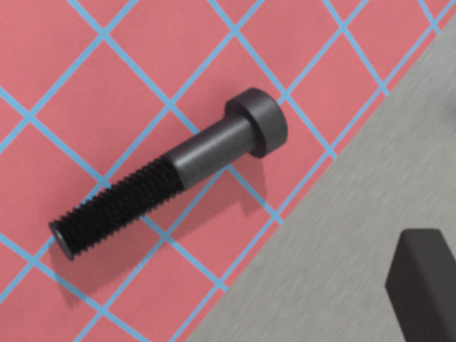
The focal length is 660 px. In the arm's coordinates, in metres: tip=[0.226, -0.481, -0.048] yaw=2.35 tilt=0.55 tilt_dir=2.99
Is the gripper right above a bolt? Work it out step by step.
Bolt: pixel (175, 171)
Spot straight below the gripper: (64, 177)
Offset right in the picture ~ 0.025 m
Offset up in the picture ~ 0.002 m
Picture right, in the arm's axes = (cos(yaw), sin(yaw)) = (cos(2.35), sin(2.35)) = (-0.703, 0.711)
Picture up, in the arm's axes = (-sin(yaw), cos(yaw)) = (-0.711, -0.703)
Move = offset right * picture right + offset up * picture up = 0.025 * (-0.703, 0.711) + 0.002 * (-0.711, -0.703) = (-0.019, 0.016) m
Target = tip + move = (0.226, -0.481) + (-0.019, 0.016) = (0.207, -0.465) m
Length of the move = sqrt((-0.019)**2 + 0.016**2) = 0.025 m
Lined up (within 0.02 m)? 0.025 >= 0.02, so no
